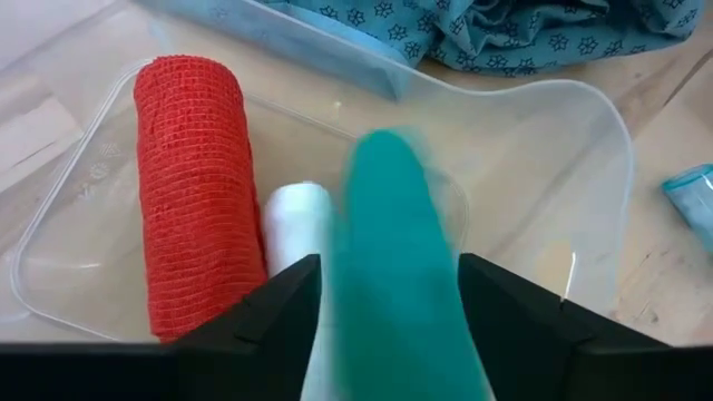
[request] What's the sideways direction that gets the gripper in line with the gauze roll at column 196, row 191?
A. right
B. left
[reply] B
[request] Does a leftward translation of the gripper move it toward the smaller roll at column 292, row 227?
A. Yes
B. No
[reply] A
[request] Which vertical direction in the image takes the gripper away from the gauze roll at column 196, row 191, down or up?
A. down
B. up
[reply] A
